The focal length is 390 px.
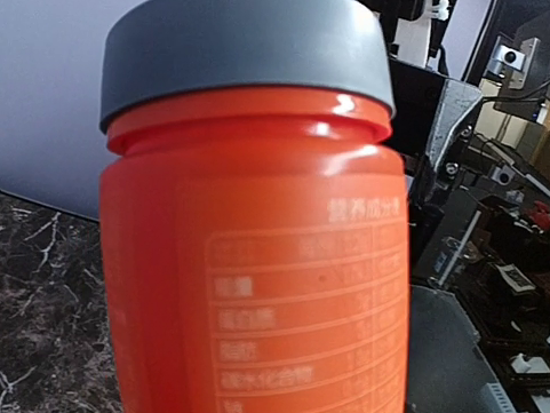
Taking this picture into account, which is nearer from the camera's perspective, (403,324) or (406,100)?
(403,324)

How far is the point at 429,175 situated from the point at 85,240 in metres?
0.645

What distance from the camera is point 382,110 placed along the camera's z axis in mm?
63

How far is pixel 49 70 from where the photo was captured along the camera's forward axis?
63.2cm

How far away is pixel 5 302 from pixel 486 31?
3.149 ft

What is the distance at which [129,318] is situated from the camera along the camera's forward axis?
0.180ft

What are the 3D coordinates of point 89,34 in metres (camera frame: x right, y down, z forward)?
(-0.337, -0.311, 0.613)

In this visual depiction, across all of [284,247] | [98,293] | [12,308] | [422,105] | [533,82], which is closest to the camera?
[284,247]

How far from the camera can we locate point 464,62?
696 mm

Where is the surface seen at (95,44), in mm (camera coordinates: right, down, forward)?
(-327, -295, 622)

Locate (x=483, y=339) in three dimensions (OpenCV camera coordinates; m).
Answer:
(0.475, 0.304, 0.777)

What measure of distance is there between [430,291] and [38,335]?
852 millimetres

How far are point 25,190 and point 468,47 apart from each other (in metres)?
0.978

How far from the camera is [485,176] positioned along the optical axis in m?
0.839

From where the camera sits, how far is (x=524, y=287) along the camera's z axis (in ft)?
8.778

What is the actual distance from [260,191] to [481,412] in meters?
0.738

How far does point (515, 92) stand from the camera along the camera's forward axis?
0.660m

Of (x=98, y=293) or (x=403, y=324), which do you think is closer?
(x=403, y=324)

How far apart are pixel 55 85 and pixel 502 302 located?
323.0 cm

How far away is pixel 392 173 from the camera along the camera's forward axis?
0.203ft

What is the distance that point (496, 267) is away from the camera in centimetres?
286.0

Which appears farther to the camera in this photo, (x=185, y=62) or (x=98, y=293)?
(x=98, y=293)

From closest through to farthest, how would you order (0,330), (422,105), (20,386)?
(422,105) → (20,386) → (0,330)
